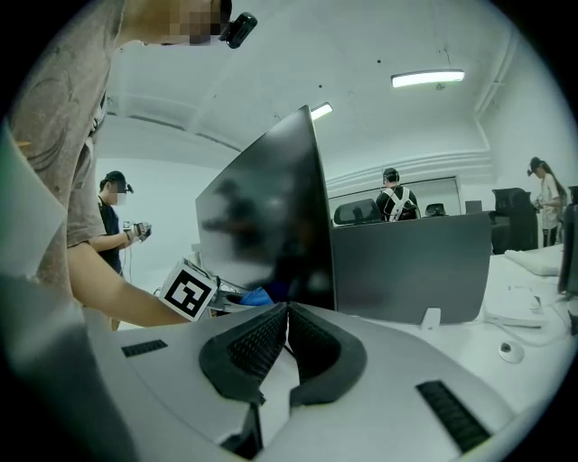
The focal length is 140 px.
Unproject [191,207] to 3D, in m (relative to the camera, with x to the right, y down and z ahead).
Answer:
(-1.672, -0.434, 2.036)

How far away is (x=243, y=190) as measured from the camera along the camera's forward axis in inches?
11.40

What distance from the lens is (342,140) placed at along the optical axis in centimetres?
273.5

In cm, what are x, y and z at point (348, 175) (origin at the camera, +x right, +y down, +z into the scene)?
(122.7, -120.4, 259.0)

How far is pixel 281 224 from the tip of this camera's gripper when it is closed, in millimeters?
142

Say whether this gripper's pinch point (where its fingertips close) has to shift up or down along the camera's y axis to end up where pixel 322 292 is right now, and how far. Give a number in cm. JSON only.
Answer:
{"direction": "down", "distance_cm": 3.8}

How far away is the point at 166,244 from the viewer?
167.6 cm

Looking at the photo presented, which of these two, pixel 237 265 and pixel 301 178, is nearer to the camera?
pixel 301 178

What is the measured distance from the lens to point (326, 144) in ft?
9.811

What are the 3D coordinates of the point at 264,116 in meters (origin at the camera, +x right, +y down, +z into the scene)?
(-0.514, -2.392, 2.276)

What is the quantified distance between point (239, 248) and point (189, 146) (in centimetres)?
308.7

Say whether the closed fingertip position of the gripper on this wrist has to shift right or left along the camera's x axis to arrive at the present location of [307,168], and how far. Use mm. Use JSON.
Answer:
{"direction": "right", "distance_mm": 33}

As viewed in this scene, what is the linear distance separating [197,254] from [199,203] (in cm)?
95.1

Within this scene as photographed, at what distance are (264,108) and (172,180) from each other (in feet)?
7.024

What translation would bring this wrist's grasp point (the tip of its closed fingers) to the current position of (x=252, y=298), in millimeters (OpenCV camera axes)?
(-69, 82, 155)

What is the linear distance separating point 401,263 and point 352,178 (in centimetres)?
294.1

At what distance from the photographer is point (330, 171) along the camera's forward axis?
312.4cm

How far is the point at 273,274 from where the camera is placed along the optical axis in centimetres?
26.2

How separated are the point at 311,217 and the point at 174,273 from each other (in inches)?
8.35

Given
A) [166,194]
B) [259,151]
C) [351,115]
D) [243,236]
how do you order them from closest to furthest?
1. [259,151]
2. [243,236]
3. [166,194]
4. [351,115]

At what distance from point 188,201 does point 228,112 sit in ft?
6.183

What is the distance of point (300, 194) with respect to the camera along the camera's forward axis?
19.9cm

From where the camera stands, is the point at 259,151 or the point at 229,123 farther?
the point at 229,123

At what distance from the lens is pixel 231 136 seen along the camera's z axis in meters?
2.686

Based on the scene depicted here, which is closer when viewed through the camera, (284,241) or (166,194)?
(284,241)

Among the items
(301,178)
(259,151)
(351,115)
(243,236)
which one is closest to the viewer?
(301,178)

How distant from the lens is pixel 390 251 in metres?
0.253
